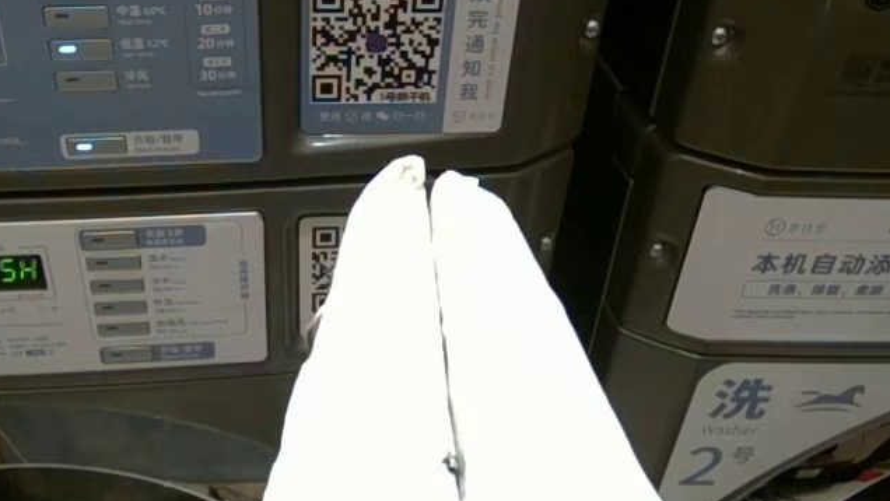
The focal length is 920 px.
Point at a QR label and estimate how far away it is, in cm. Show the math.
Location: (377, 14)
Edge pixels: (309, 41), (442, 41)
Apparent size = 442 - 309 = 133 px
Real size ~ 6.1 cm
Depth = focal length * real size / apparent size = 920 * 6.1 / 133 = 42.2 cm
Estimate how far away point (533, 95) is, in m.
0.45
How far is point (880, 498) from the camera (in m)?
0.67
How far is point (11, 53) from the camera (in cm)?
39.5
